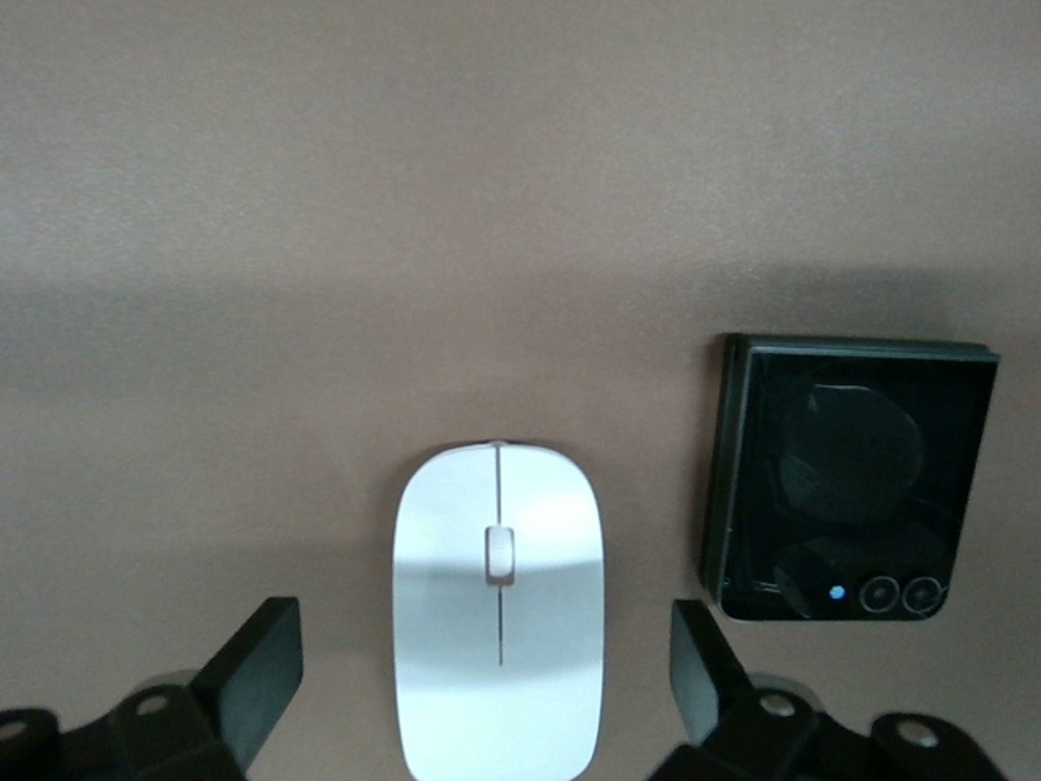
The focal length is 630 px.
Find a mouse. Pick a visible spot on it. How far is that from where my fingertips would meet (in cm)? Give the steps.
Where the fingertips would meet: at (486, 635), depth: about 16.4 cm
Mouse: at (496, 529), depth: about 16.6 cm
Forward = object depth - fingertip depth = 16.6 - 16.4 = 0.2 cm
Right of the fingertips: about 0.3 cm
Down from the fingertips: about -2.8 cm
Distance = sqrt(forward^2 + right^2 + down^2) = sqrt(0.2^2 + 0.3^2 + (-2.8)^2) = 2.8 cm
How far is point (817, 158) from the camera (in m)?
0.17
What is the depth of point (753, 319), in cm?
17.9
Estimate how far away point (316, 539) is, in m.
0.18
